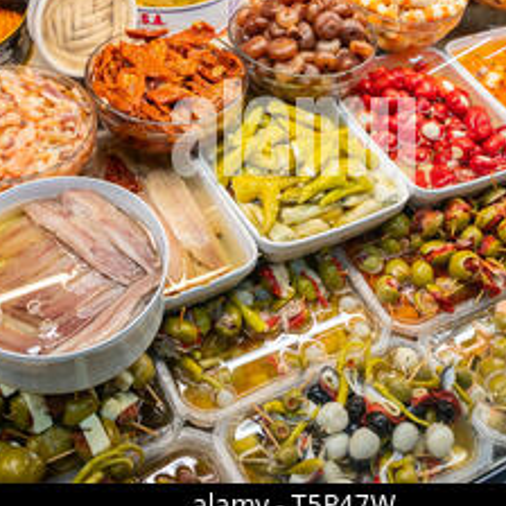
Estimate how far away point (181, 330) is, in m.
0.689
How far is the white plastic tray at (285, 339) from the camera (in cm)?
68.3
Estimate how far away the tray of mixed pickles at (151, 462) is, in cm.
64.2
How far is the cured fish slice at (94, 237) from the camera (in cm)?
64.5
